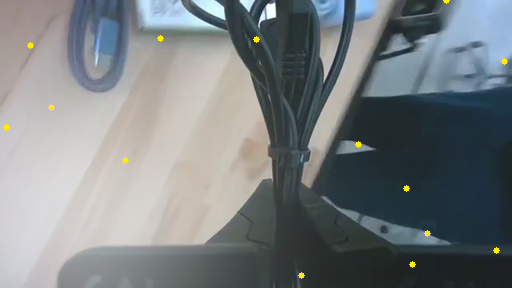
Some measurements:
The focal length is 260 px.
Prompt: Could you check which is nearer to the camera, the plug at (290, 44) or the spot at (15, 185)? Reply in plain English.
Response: The plug at (290, 44) is closer.

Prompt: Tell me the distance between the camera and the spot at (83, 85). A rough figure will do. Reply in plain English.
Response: It's 15 centimetres away.

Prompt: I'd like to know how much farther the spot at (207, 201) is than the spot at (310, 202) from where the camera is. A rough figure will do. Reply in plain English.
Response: 14 centimetres behind.

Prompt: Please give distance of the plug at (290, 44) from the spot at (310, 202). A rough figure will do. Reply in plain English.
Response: Straight line: 5 centimetres.

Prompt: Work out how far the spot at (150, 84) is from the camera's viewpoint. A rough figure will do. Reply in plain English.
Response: The depth is 17 centimetres.

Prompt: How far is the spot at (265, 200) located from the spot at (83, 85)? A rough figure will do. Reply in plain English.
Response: I get 13 centimetres.

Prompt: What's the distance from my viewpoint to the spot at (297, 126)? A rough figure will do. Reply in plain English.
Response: Around 8 centimetres.

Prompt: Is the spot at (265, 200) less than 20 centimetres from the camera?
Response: yes

